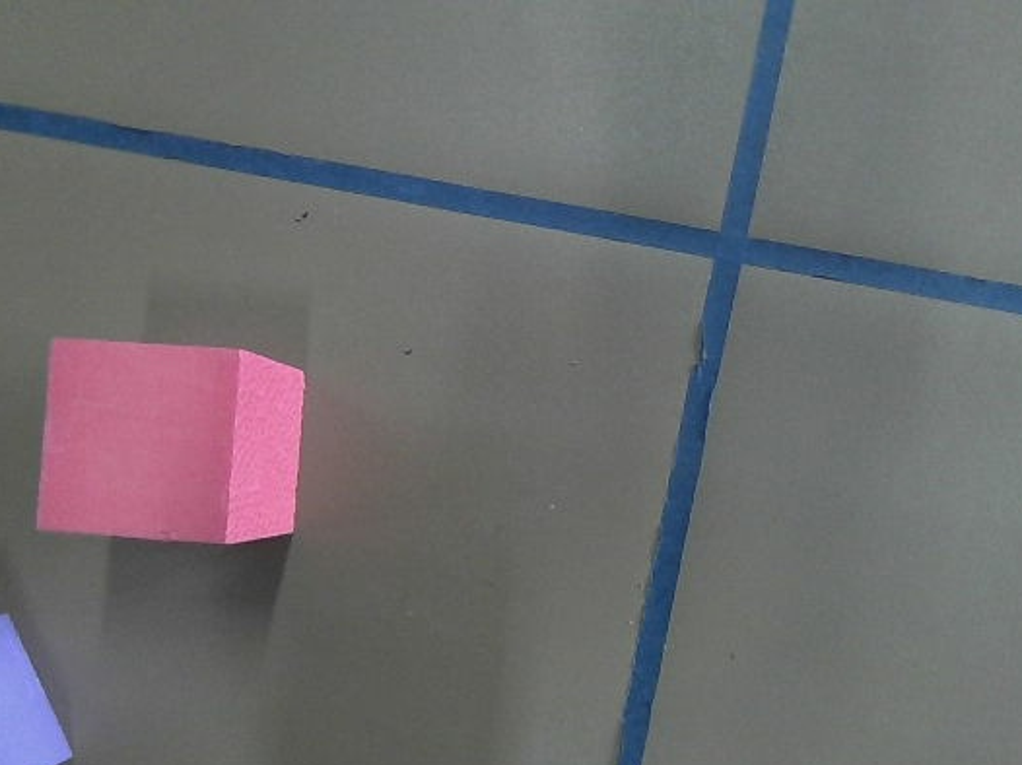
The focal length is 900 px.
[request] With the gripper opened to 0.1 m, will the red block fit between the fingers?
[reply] yes
